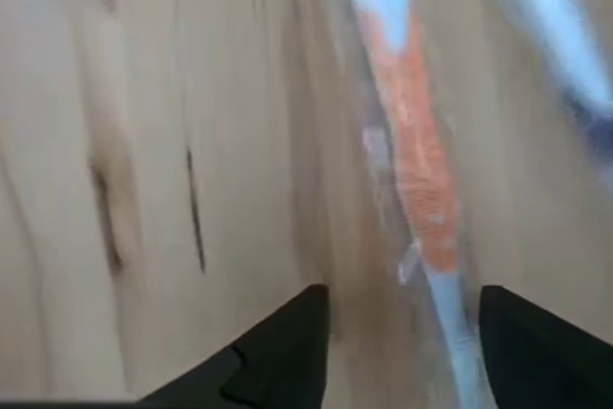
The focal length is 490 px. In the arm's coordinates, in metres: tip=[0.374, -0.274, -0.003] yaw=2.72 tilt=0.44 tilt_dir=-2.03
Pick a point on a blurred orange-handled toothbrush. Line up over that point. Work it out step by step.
Blurred orange-handled toothbrush: at (421, 235)
Going straight down, the gripper lands at: (403, 303)
Gap right in the image ≈ 0.004 m
Gap up in the image ≈ 0.015 m
Image right, in the arm's axes = (cos(yaw), sin(yaw)) = (cos(2.72), sin(2.72)) = (-0.912, 0.409)
Image up, in the arm's axes = (-sin(yaw), cos(yaw)) = (-0.409, -0.912)
Move = gap right × image right + gap up × image up = 0.004 × (-0.912, 0.409) + 0.015 × (-0.409, -0.912) = (-0.010, -0.012) m
Goal = tip + move = (0.374, -0.274) + (-0.010, -0.012) = (0.364, -0.286) m
Length of the move = √((-0.010)² + (-0.012)²) = 0.016 m
Lined up before moving (within 0.02 m)? 0.016 < 0.02, so yes
